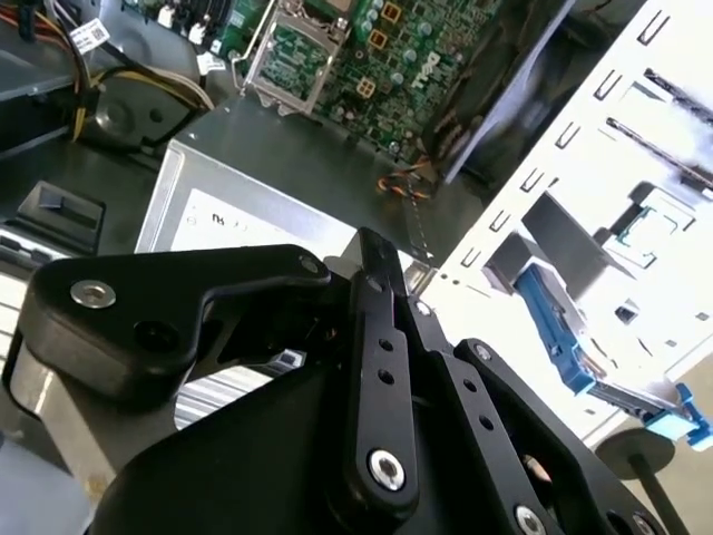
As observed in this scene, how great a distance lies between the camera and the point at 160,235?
22.2 cm

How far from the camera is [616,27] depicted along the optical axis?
0.564 feet

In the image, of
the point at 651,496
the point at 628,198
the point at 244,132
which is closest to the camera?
the point at 244,132

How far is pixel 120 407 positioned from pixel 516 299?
412mm

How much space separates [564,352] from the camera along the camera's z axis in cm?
29.0

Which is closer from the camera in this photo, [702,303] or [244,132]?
[244,132]

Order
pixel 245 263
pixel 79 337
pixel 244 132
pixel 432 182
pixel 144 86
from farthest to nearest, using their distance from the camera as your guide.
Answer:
pixel 144 86 > pixel 432 182 > pixel 244 132 > pixel 245 263 > pixel 79 337

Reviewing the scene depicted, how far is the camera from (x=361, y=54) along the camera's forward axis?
0.31 meters

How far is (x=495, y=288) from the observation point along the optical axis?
283 millimetres

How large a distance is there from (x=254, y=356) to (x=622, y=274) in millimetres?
227

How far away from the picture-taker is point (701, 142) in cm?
34.0

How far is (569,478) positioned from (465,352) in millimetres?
36

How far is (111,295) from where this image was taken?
0.238 ft

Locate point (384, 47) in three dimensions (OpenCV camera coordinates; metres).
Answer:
(0.020, -0.152, 0.304)

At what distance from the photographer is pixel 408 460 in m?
0.07

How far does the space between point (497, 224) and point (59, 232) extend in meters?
0.22

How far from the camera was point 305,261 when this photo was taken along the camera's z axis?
0.368ft

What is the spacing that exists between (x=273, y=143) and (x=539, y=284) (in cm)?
23.0

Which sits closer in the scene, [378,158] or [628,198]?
[378,158]

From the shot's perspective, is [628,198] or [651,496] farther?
[651,496]

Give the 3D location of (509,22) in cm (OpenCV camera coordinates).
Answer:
(7.9, -12.5, 22.4)

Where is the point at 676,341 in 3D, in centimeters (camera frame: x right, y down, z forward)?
(33.8, 7.9, 45.8)

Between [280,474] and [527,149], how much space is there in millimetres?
170
